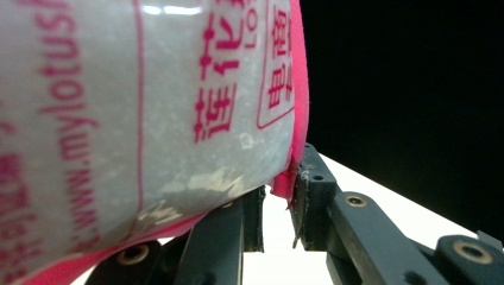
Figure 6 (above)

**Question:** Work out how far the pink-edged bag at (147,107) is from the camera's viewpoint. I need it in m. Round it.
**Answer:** Roughly 0.04m.

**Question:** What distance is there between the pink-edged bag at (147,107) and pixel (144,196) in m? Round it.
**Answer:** Roughly 0.02m.

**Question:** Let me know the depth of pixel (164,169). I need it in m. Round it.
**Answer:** Roughly 0.05m.

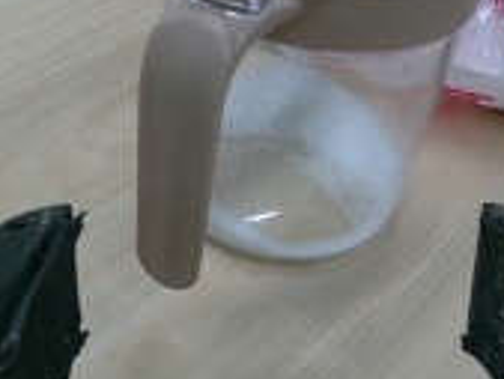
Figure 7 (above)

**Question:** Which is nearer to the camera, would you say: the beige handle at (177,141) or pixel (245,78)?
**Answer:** The beige handle at (177,141).

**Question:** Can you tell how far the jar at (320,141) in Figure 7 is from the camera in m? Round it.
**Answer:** Roughly 0.16m.

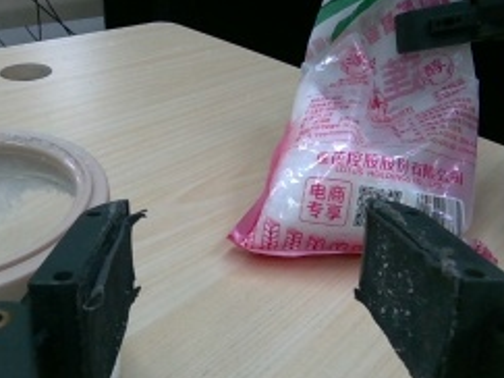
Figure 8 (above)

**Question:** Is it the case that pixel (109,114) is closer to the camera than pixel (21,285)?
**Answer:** No.

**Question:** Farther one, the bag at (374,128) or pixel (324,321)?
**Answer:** The bag at (374,128).

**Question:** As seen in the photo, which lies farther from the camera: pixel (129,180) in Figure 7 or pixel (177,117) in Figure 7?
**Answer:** Pixel (129,180) in Figure 7.

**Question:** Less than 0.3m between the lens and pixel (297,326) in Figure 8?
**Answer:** Yes.

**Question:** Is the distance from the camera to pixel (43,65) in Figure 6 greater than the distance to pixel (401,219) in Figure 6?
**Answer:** No.

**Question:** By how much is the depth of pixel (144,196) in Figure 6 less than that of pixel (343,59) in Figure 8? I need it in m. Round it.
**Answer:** 0.24m.

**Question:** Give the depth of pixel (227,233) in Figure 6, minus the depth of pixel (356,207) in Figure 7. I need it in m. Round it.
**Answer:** -0.13m.

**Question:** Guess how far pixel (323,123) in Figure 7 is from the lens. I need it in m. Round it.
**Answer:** Roughly 0.16m.

